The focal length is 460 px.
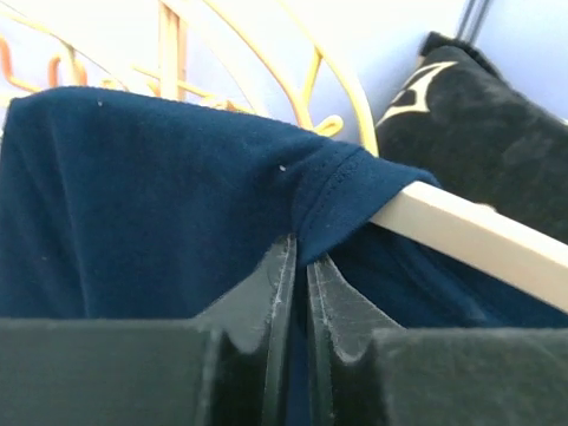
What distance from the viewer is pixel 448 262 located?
13.0cm

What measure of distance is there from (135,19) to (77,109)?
0.40 metres

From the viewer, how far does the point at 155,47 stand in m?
0.53

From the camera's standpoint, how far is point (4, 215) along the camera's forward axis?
0.596 feet

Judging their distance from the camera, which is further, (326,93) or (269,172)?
(326,93)

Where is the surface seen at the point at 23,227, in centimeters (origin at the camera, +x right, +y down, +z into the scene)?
(-10.2, 0.5, 18.3)

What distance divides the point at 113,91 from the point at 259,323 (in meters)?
0.11

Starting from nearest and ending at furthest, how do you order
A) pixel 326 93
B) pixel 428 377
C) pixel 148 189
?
pixel 428 377 → pixel 148 189 → pixel 326 93

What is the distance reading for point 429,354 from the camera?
33 mm

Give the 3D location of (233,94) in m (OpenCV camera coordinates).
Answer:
(-0.068, -0.158, 0.614)

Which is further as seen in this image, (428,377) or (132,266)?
(132,266)

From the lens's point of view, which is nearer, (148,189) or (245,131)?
(245,131)

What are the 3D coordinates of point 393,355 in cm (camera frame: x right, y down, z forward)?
(0.8, 1.0, 3.3)

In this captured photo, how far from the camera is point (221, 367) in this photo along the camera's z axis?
0.114 feet

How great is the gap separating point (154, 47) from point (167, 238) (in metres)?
0.43

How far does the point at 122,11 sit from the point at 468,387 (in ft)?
1.78

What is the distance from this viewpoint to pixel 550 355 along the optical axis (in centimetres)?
3.3

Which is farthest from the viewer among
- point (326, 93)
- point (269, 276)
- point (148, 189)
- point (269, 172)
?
point (326, 93)

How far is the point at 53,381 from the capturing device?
3.3cm

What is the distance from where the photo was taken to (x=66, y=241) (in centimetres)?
18.2

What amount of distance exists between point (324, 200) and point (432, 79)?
56.1 centimetres

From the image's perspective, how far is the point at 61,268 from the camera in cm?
18.8
